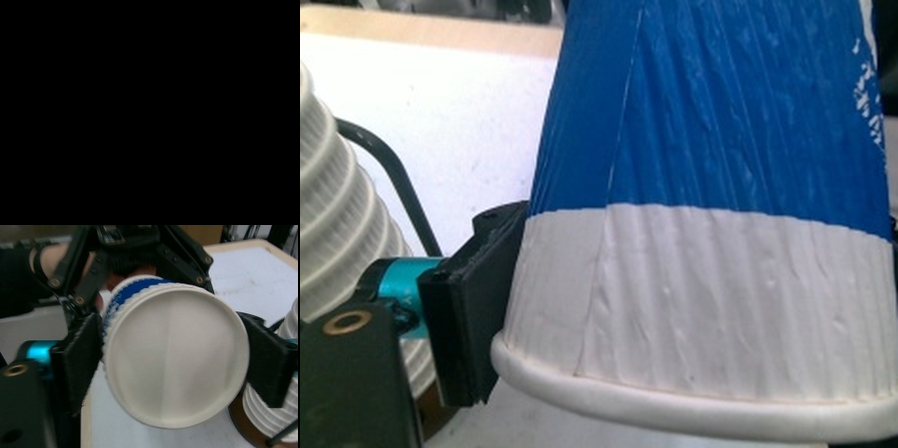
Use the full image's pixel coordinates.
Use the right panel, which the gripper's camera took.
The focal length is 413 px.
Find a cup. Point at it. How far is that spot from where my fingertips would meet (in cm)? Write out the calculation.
Where the fingertips would meet: pixel (675, 248), depth ≈ 11.4 cm
Cup: pixel (713, 184), depth ≈ 6.1 cm
Forward = object depth − fingertip depth = 6.1 − 11.4 = -5.3 cm
Right of the fingertips ≈ 0.1 cm
Down from the fingertips ≈ -1.3 cm
Distance = √(forward² + right² + down²) = √((-5.3)² + 0.1² + (-1.3)²) = 5.5 cm
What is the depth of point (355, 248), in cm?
13.7
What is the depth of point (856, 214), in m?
0.06
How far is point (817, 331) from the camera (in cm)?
6.0
